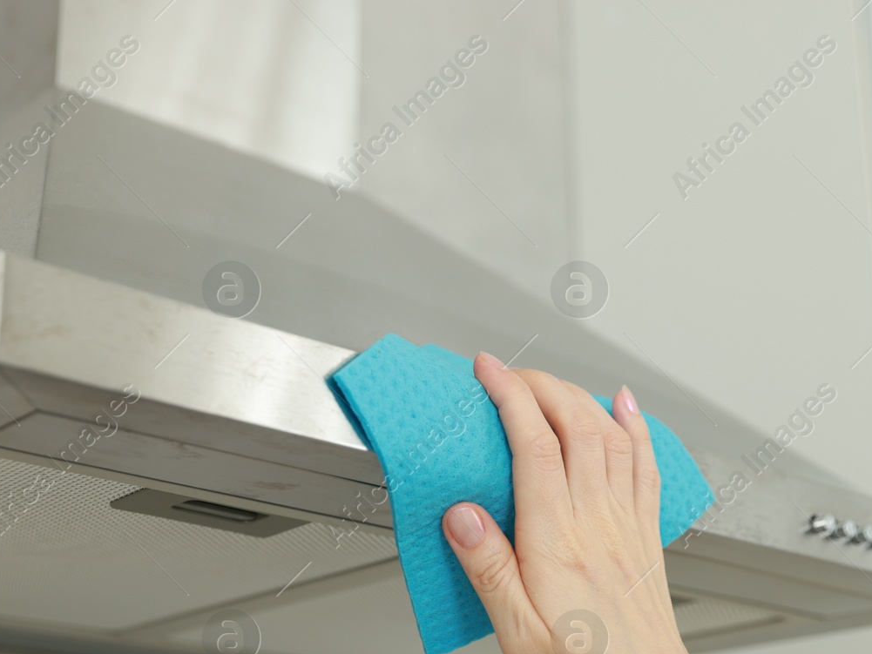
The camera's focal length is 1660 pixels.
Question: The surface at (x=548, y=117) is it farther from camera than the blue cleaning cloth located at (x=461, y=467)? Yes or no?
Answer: Yes.

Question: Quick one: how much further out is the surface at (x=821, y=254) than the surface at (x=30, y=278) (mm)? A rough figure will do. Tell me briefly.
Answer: Roughly 941mm.

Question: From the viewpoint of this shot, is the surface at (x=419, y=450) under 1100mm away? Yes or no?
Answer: Yes.

